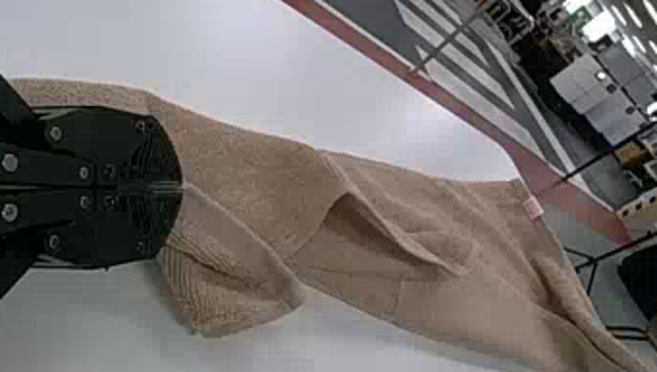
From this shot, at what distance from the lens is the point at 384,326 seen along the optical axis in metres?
0.337

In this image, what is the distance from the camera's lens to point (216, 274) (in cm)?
25.2

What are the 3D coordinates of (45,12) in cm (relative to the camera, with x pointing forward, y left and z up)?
(28.2, 19.6, 12.0)

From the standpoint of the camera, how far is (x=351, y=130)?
1.550 ft

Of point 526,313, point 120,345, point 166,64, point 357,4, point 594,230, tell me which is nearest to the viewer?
point 120,345

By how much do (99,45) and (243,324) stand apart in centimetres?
22.5

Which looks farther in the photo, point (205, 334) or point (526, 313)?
point (526, 313)

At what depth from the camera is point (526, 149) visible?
15.618 feet

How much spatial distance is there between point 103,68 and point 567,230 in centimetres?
439.6

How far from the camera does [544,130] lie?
614.9 centimetres

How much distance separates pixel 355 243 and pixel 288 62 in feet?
0.753

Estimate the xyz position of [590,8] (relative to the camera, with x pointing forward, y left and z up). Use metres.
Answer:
(7.412, -4.639, 3.144)

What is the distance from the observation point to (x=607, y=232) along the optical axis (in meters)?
5.111

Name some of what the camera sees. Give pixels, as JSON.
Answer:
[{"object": "small pale tag", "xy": [532, 207]}]

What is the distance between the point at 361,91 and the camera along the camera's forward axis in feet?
1.787

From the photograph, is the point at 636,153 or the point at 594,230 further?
the point at 636,153

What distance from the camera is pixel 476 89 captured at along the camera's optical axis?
15.675 feet

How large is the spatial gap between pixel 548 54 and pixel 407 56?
547.8 centimetres
